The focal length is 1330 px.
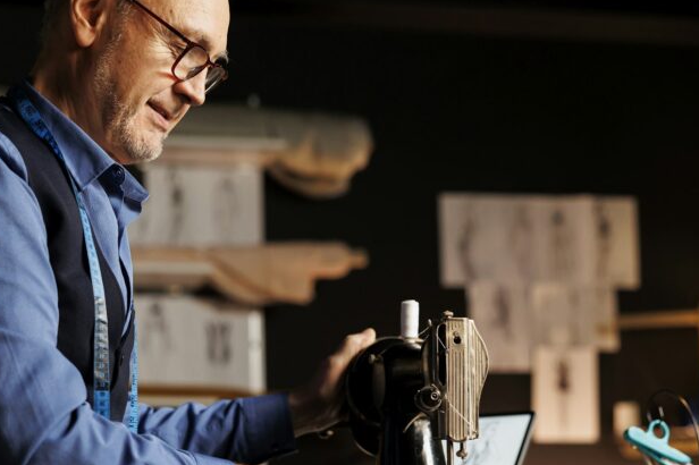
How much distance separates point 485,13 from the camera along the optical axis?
6.05m

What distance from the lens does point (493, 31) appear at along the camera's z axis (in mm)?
6232

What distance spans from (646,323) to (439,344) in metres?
4.51

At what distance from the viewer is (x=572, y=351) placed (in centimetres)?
602

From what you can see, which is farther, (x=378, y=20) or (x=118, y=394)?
(x=378, y=20)

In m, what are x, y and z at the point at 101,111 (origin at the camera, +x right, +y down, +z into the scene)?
(-0.34, -0.16, 1.81)

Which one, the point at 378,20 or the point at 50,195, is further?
the point at 378,20

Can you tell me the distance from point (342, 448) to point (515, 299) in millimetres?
3857

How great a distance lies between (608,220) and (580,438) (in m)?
1.01

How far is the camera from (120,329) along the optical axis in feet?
5.62

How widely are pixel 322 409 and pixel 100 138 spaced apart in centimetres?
55

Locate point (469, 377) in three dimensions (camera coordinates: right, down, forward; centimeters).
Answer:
(16, 20, 183)

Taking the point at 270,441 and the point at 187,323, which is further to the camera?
the point at 187,323

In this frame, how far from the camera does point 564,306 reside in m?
6.04

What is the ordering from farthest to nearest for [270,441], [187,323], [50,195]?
[187,323], [270,441], [50,195]

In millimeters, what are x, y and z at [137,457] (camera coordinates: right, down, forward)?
(-230, 245, 1437)

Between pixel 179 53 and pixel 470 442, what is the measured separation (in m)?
0.88

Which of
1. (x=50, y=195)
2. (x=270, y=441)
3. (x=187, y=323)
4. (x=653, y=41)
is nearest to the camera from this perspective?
(x=50, y=195)

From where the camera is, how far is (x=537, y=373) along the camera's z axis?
19.6 feet

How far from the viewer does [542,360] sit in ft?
19.6

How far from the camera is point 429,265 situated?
594 centimetres

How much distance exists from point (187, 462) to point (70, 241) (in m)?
0.33

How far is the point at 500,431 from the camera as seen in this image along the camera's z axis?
230 cm
